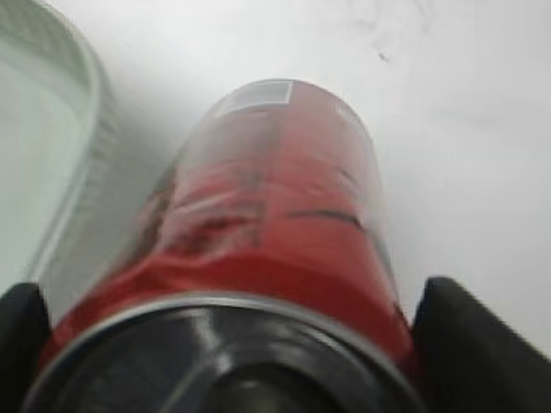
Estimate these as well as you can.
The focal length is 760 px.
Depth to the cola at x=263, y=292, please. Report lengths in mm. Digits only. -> 87
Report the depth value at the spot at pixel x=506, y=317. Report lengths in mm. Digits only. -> 375
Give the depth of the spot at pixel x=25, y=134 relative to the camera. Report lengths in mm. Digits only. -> 365
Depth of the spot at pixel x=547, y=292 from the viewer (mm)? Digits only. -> 373
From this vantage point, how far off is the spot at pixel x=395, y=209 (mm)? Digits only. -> 375
